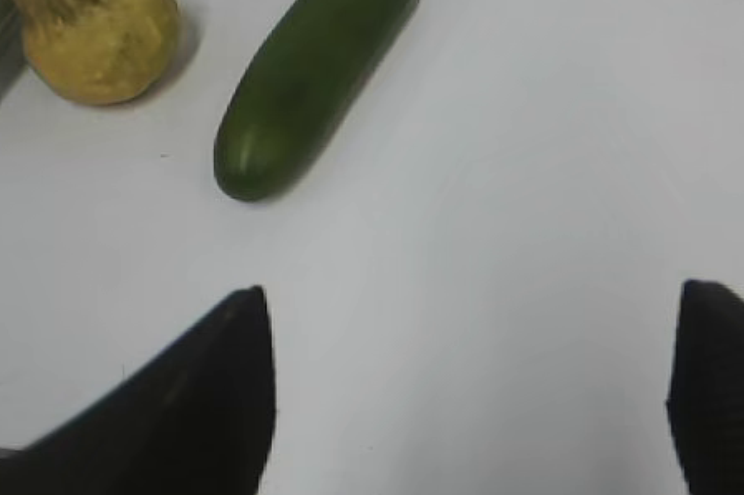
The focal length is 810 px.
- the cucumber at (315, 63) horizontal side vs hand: left
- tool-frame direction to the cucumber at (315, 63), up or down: down
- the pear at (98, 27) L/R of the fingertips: left
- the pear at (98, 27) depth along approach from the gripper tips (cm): 27.7
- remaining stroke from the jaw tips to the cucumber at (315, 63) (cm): 28.1
